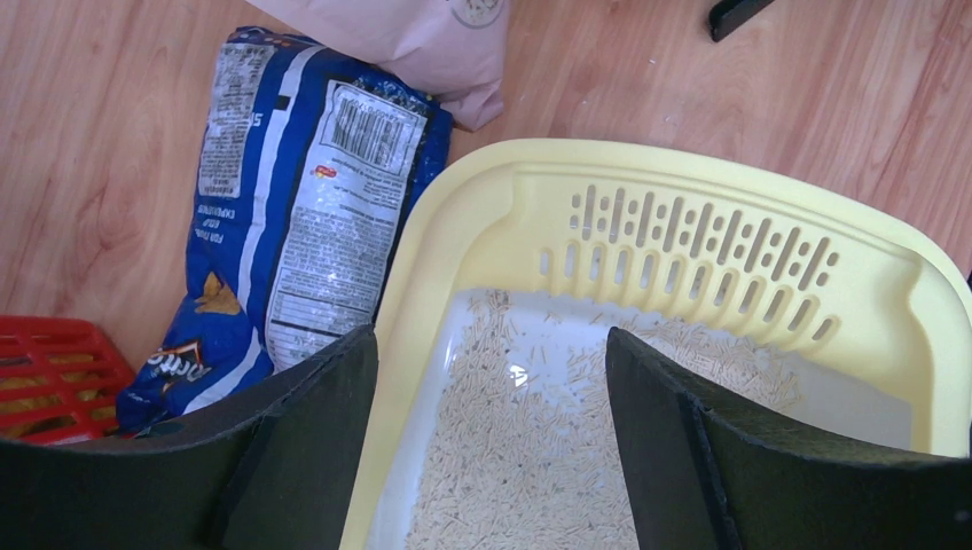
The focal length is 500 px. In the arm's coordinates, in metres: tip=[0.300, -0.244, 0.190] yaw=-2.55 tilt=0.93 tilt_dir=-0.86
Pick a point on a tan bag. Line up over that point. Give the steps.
Tan bag: at (433, 40)
Where the gripper would land: (531, 313)
Gap right in the picture ~ -0.049 m
Gap up in the picture ~ 0.149 m
Picture right, in the arm's axes = (cos(yaw), sin(yaw)) = (cos(-2.55), sin(-2.55)) = (-0.830, -0.558)
Picture up, in the arm's axes = (-sin(yaw), cos(yaw)) = (0.558, -0.830)
Move = gap right * picture right + gap up * picture up = -0.049 * (-0.830, -0.558) + 0.149 * (0.558, -0.830) = (0.124, -0.096) m
Target = tip + move = (0.300, -0.244) + (0.124, -0.096) = (0.424, -0.340) m
Distance to move = sqrt(0.124**2 + (-0.096)**2) = 0.157 m
Lined up to begin with (within 0.02 m)? 0.157 >= 0.02, so no
